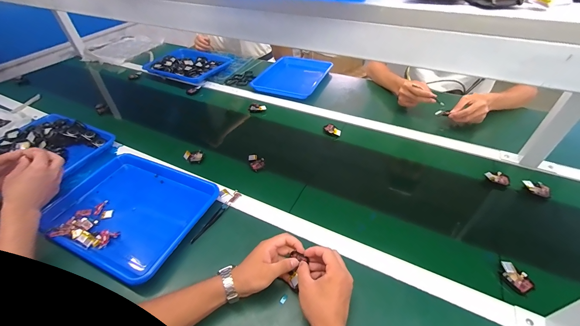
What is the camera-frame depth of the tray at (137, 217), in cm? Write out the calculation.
Edges: (40, 228), (219, 190)
True size parallel to the image plane ≈ 41.8 cm
Size in pixels = sqrt((219 - 40)^2 + (228 - 190)^2) = 183 px
Focal length ≈ 260 px
Depth = focal length * true size / size in pixels = 260 * 41.8 / 183 = 59.4 cm
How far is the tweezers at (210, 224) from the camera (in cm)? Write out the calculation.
Edges: (227, 204), (190, 243)
True size parallel to the image plane ≈ 11.8 cm
Size in pixels = sqrt((227 - 190)^2 + (243 - 204)^2) = 54 px
Depth = focal length * true size / size in pixels = 260 * 11.8 / 54 = 56.8 cm
